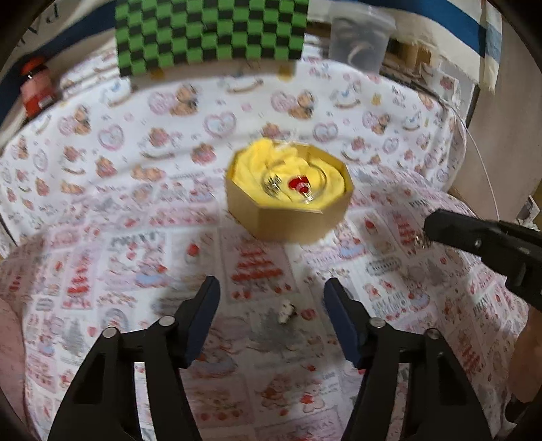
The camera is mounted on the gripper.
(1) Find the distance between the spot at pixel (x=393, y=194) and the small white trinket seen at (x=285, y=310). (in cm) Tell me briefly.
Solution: Approximately 21.7 centimetres.
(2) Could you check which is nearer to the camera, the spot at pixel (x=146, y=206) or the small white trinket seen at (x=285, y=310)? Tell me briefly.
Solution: Looks like the small white trinket seen at (x=285, y=310).
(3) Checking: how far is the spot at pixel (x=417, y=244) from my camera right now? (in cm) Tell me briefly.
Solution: I'd say 19.0 centimetres.
